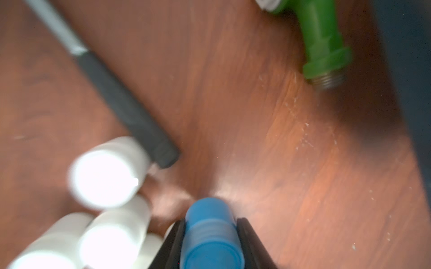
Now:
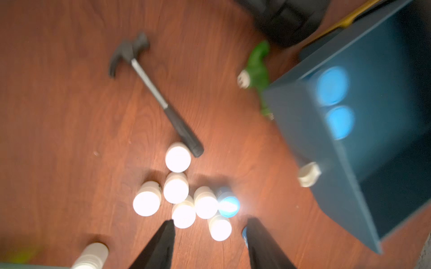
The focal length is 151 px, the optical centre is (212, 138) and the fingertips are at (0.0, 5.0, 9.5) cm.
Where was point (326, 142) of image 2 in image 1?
out of view
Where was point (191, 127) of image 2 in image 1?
[153, 105]
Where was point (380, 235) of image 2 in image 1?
out of view
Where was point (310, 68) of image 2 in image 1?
out of view
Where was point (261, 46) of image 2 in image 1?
out of view
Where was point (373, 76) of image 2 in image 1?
out of view
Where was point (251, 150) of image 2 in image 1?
[278, 151]
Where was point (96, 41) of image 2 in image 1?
out of view
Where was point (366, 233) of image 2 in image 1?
out of view
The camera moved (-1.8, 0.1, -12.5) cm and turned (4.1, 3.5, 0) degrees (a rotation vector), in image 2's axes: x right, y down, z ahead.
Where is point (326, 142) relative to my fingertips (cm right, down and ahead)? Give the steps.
Match in image 1: out of view, so can't triangulate
Estimated depth ≈ 13.4 cm
Right of the camera = (x - centre x) × depth / focal length = (326 - 212) × 13.4 / 151 = 10.1 cm
Down from the camera = (y - centre y) × depth / focal length = (142 - 138) × 13.4 / 151 = 0.4 cm
Offset = (right, down, depth) - fingertips = (10.1, 0.4, 13.4) - (0.0, 5.0, 9.5) = (10.1, -4.6, 3.9) cm
Between the fingers? no
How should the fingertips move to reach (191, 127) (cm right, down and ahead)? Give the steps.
Match in image 1: (153, 105)
Lens distortion: small
With the camera's turn undone = (153, 105) rotated by (-4.1, -3.5, 0) degrees = (143, 115)
Parallax in x = 143 - 191 = -48 px
Pixels from centre = 143 - 212 = -69 px
Depth = (focal length × move right - pixels from centre × move ahead) / parallax = (151 × (-1.8) - (-69) × (-12.5)) / (-48) = (-271.8 - 862.5) / (-48) = -1134.3 / (-48) = 23.6 cm
Right of the camera = (x - centre x) × depth / focal length = (191 - 212) × 23.6 / 151 = -3.3 cm
Down from the camera = (y - centre y) × depth / focal length = (127 - 138) × 23.6 / 151 = -1.7 cm
Offset = (right, down, depth) - fingertips = (-3.3, -1.7, 23.6) - (0.0, 5.0, 9.5) = (-3.3, -6.7, 14.1) cm
Between the fingers? no
